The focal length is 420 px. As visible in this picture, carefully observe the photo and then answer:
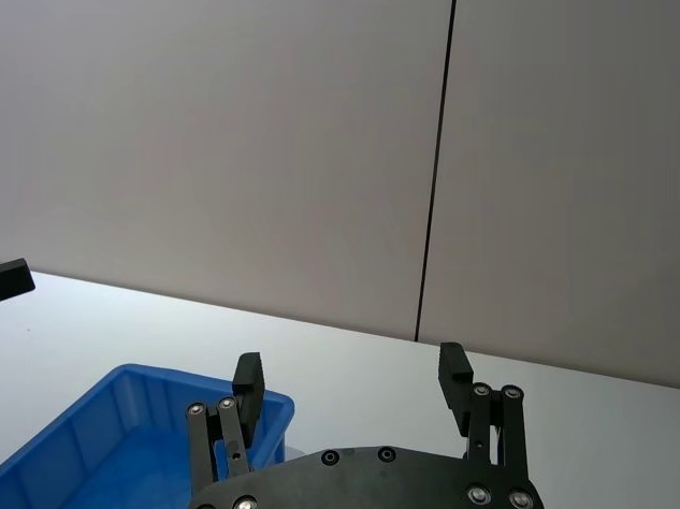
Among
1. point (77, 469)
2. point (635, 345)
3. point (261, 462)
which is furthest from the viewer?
point (635, 345)

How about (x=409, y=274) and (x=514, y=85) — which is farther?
(x=409, y=274)

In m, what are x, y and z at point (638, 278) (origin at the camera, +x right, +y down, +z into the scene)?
(0.331, 0.027, 0.466)

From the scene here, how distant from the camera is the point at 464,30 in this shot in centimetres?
42.8

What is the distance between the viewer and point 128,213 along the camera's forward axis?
0.654 m

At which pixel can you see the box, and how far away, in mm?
(116, 436), 388 mm

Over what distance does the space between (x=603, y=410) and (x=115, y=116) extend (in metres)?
0.719

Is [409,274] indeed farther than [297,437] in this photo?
Yes

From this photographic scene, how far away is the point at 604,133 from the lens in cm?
42.5

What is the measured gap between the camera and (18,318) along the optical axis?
598 mm

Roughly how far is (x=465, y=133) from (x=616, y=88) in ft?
0.474

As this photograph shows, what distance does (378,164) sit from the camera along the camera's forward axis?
508 millimetres

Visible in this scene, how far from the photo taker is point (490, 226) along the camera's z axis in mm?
495

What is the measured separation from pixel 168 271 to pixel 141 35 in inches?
13.25

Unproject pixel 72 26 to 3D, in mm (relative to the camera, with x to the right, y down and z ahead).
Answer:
(-358, -306, 559)

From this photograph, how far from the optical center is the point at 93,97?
0.591m

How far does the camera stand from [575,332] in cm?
51.1

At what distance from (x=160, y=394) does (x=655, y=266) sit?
528mm
